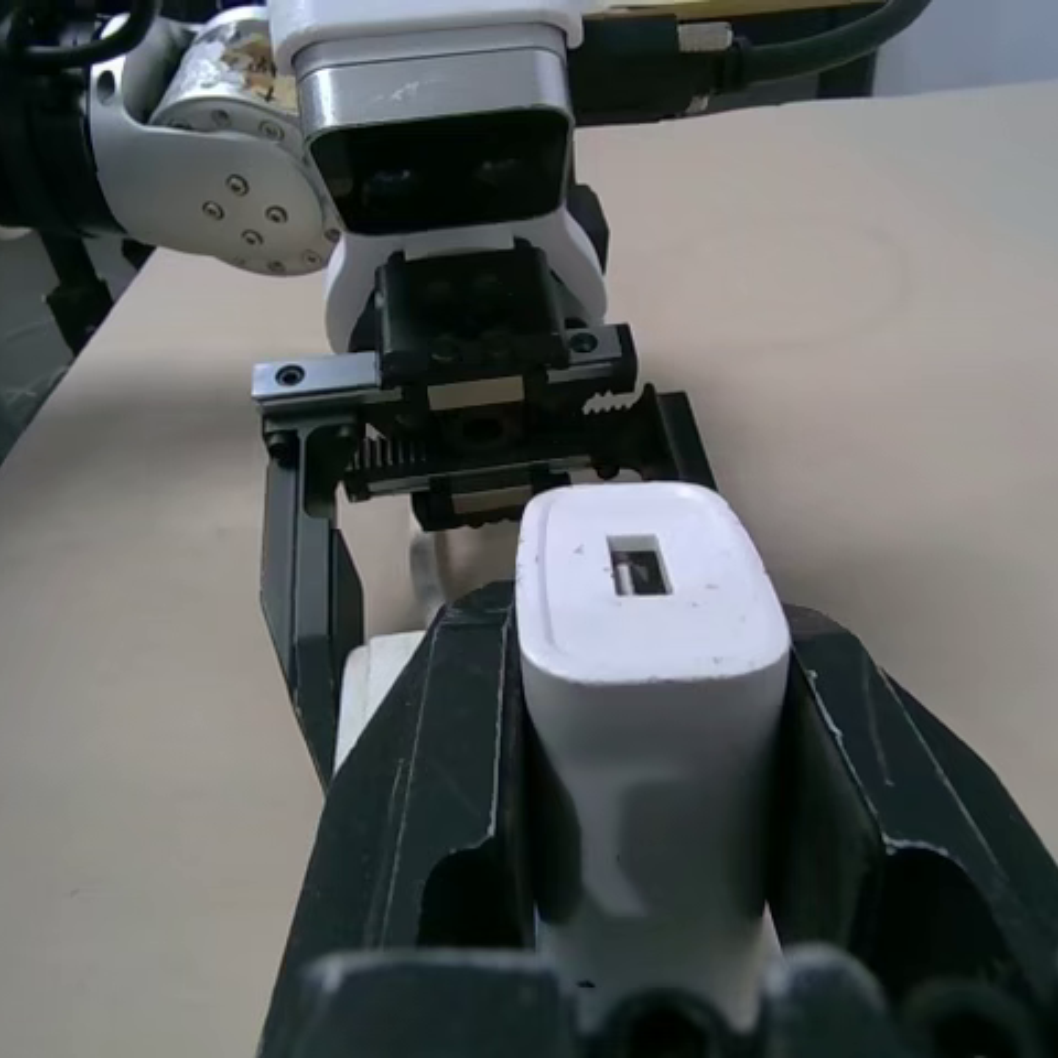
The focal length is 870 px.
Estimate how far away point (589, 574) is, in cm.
7.8
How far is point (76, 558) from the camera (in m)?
0.238
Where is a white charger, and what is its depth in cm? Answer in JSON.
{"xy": [646, 706], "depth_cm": 6.6}
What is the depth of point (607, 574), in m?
0.078
